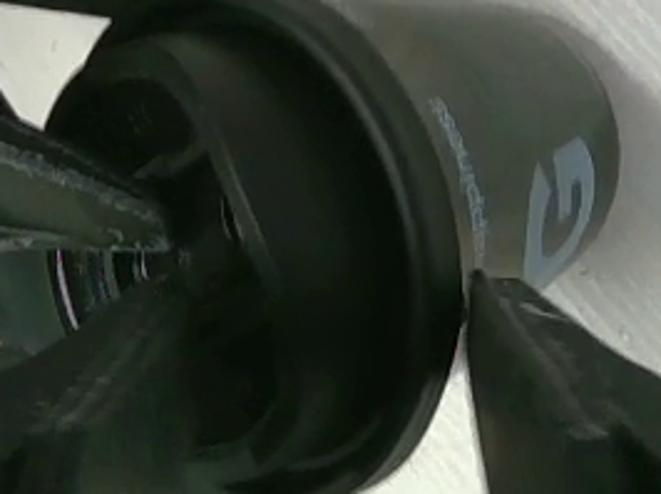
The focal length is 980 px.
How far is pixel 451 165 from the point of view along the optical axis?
0.150m

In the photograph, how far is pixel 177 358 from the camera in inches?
4.93

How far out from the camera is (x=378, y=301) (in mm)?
142

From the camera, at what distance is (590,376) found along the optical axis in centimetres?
9.7

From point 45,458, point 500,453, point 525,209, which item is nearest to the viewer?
point 45,458

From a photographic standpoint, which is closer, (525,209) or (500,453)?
(500,453)

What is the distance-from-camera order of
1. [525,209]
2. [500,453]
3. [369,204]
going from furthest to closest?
[525,209], [369,204], [500,453]

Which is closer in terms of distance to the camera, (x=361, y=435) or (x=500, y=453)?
(x=500, y=453)

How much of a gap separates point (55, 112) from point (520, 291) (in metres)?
0.088

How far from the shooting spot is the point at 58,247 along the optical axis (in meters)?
0.164

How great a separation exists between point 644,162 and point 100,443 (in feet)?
0.509

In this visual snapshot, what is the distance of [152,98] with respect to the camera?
5.99 inches

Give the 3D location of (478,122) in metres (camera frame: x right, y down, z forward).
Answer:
(0.025, -0.021, 0.162)

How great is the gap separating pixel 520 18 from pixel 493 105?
5.2 cm

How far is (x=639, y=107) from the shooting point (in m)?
0.209

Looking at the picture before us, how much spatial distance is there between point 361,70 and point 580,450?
0.247 feet

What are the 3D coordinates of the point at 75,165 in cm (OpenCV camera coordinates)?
(-3.8, -1.2, 14.6)

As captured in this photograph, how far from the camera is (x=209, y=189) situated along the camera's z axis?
0.153 m

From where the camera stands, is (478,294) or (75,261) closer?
(478,294)

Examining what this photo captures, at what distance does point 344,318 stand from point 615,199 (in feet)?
0.340

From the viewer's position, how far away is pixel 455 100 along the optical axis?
159mm

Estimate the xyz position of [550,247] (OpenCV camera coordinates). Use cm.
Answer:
(4.2, 0.0, 18.9)

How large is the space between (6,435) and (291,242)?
2.24 inches
